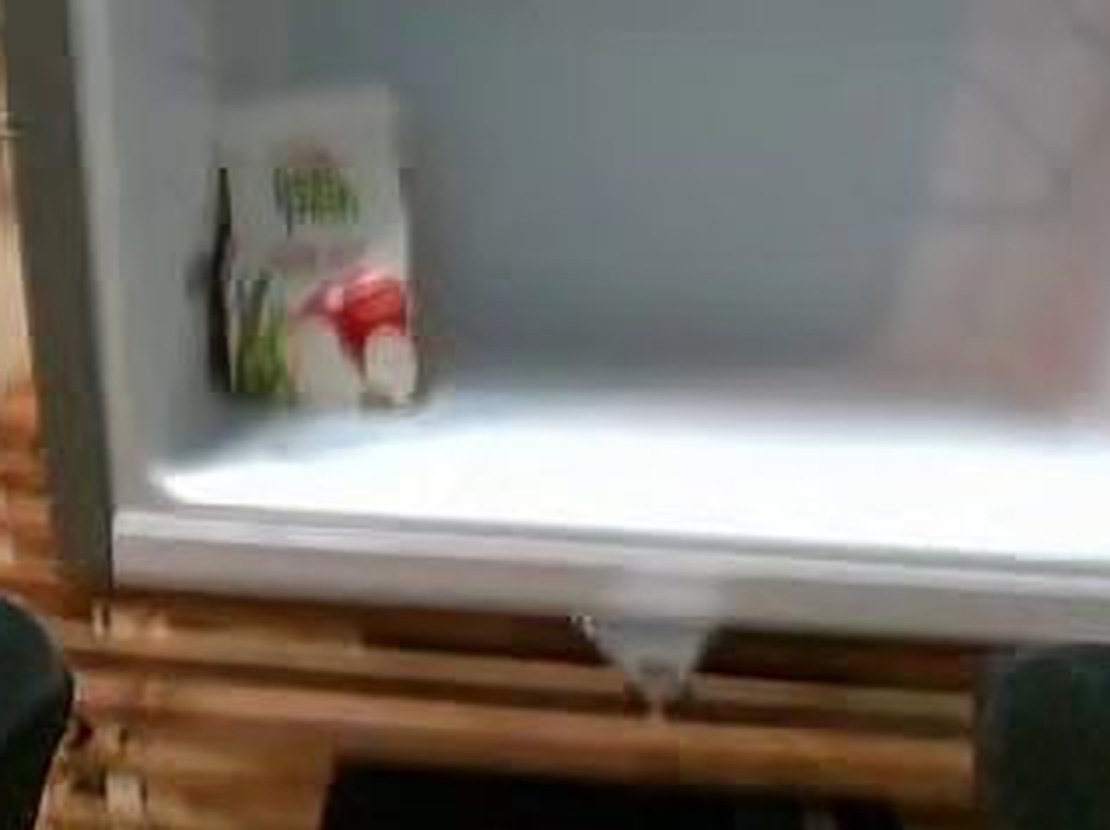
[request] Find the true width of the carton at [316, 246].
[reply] approximately 7.4 cm
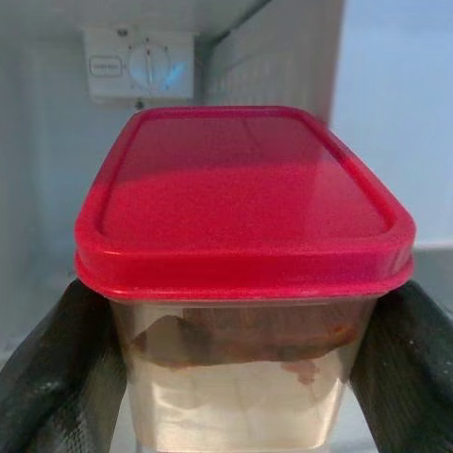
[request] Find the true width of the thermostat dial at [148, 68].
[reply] approximately 3.5 cm
